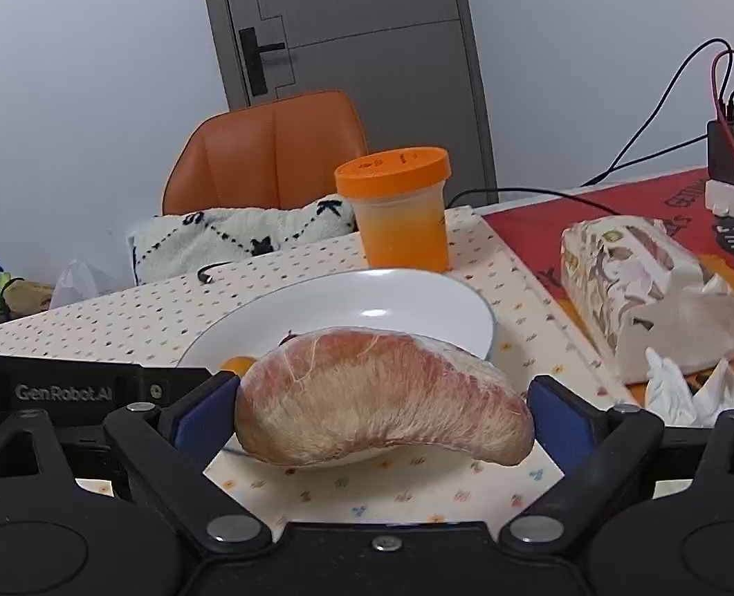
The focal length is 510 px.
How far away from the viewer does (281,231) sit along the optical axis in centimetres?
90.5

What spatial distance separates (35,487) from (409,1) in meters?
1.79

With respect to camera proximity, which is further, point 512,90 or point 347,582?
point 512,90

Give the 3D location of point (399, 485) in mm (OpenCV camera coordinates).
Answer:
(15, 93, 246)

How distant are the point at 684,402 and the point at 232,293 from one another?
16.58 inches

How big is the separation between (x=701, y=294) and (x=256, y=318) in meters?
0.30

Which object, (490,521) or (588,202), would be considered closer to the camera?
(490,521)

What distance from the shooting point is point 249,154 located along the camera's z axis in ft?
3.27

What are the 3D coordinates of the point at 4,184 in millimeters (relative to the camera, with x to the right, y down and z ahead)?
(-1366, -390, 1560)

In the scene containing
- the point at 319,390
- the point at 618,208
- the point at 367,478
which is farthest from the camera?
the point at 618,208

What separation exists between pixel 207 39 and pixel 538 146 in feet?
3.66

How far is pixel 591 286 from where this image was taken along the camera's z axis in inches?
12.10

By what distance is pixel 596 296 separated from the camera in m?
0.30

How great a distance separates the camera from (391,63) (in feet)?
5.27

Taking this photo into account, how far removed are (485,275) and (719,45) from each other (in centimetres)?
60.2

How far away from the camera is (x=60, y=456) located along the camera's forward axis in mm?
71

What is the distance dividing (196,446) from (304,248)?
0.49 metres

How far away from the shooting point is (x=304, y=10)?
1.49 metres

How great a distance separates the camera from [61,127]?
152.4 cm

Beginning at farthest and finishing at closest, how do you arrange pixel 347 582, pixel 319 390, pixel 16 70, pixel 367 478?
pixel 16 70 > pixel 367 478 > pixel 319 390 > pixel 347 582

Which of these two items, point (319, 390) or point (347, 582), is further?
point (319, 390)

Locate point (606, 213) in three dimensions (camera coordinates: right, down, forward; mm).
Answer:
(255, -87, 506)

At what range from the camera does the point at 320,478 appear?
26.1cm
